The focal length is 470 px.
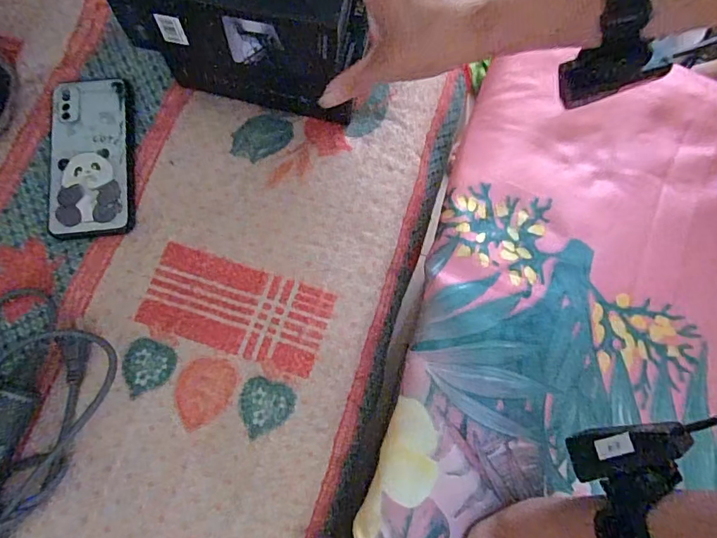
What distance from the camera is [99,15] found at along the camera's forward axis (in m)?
0.473

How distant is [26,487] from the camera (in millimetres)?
356

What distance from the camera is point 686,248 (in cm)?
46.9

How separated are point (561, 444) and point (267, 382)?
0.254m

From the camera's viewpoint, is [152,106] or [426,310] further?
[152,106]

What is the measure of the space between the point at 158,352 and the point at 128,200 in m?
0.148

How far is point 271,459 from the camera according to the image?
39.1cm

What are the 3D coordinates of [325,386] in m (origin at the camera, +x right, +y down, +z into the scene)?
(-0.030, 0.105, 0.416)

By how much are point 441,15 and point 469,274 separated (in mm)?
210

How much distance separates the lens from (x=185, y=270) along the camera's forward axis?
1.404 feet

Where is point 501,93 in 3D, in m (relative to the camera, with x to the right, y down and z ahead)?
(0.147, -0.181, 0.495)

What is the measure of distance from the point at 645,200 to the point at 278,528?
45.4 cm

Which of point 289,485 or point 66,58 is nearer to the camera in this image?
point 289,485

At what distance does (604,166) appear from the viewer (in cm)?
48.2

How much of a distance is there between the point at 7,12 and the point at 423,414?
572 millimetres

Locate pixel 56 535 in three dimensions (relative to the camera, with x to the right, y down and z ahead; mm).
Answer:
(-241, 212, 359)

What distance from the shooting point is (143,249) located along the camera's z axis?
1.400ft

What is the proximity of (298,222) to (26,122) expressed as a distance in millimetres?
293

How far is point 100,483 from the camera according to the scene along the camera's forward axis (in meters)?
0.374

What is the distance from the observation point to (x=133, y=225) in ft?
1.413

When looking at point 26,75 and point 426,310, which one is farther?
point 26,75
